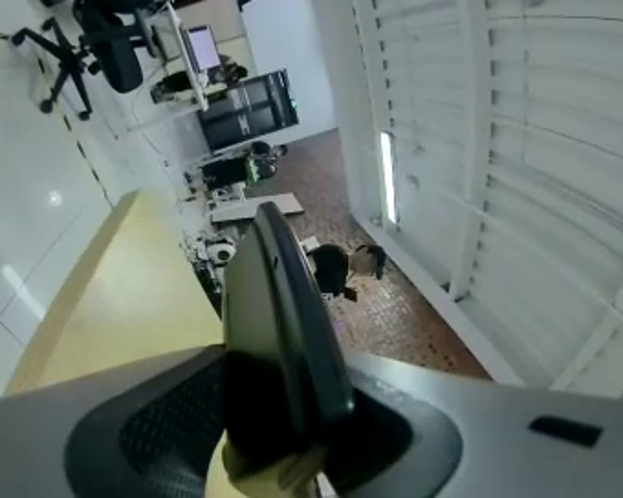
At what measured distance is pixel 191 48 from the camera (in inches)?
62.95

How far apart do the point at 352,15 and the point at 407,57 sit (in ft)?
3.448

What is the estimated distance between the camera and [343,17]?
286.0 centimetres

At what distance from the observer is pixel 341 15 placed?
9.375ft

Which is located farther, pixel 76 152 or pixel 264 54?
pixel 264 54

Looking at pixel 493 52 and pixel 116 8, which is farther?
pixel 493 52

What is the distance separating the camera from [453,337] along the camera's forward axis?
2.992 m

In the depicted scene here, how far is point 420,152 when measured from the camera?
300.5cm

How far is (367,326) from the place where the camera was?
325.4cm

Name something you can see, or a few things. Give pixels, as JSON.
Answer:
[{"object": "calculator", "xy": [277, 323]}]

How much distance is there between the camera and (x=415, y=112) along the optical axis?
110.75 inches

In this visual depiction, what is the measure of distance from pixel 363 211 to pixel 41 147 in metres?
4.284

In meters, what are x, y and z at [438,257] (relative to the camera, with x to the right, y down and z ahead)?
(1.533, 0.122, 3.338)

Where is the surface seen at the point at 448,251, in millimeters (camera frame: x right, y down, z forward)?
(1565, 57, 3156)

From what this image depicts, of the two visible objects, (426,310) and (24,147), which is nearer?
(24,147)

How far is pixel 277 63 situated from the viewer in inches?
228.06

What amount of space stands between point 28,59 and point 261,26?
6.181 meters

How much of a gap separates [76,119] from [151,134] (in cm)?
144.8
